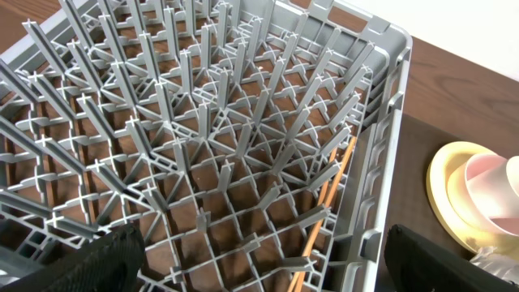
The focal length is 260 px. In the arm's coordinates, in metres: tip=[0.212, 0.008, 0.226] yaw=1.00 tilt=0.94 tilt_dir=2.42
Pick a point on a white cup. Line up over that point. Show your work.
White cup: at (491, 182)
Going straight down, the gripper lands at: (218, 264)
Gap right in the image ≈ 0.338 m
Gap up in the image ≈ 0.099 m
Image right, in the arm's axes = (cos(yaw), sin(yaw)) = (cos(1.00), sin(1.00)) = (0.540, 0.841)
Image up, in the arm's axes = (-sin(yaw), cos(yaw)) = (-0.841, 0.540)
Move = gap right × image right + gap up × image up = 0.338 × (0.540, 0.841) + 0.099 × (-0.841, 0.540) = (0.099, 0.338) m
New position = tip + move = (0.212, 0.008) + (0.099, 0.338) = (0.311, 0.346) m
Distance to move = √(0.099² + 0.338²) = 0.352 m
Lined up already (within 0.02 m)? 0.352 ≥ 0.02, so no
